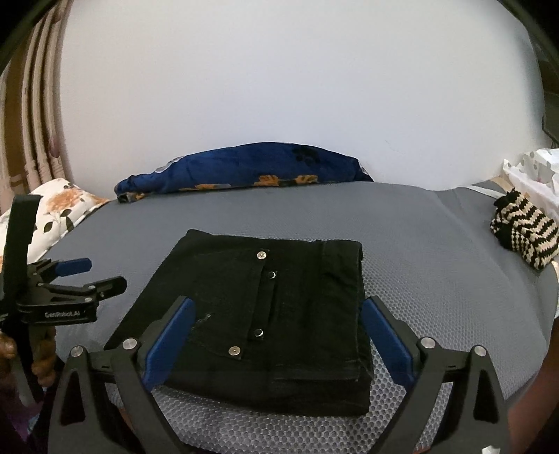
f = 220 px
Which one is closer to the lens, the white wall located at x=280, y=87 or the folded black pants located at x=265, y=314, in this image? -> The white wall located at x=280, y=87 and the folded black pants located at x=265, y=314 differ in depth, and the closer of them is the folded black pants.
Tell me how far into the scene pixel x=130, y=137 sits, measured from the camera. -> Along the camera's viewing axis, pixel x=130, y=137 is 63.2 cm out.
I'd like the distance from the camera to pixel x=207, y=201. -> Along the camera's viewing axis, pixel x=207, y=201 is 55.6 cm out.
the camera and pixel x=312, y=220 more than 100 cm apart? -> No
From the camera, how far is pixel x=341, y=217? -> Pixel x=341, y=217 sits 44.3 cm from the camera.
What's the depth of pixel x=435, y=337 in this frame? -> Pixel x=435, y=337 lies at roughly 19.1 cm from the camera.
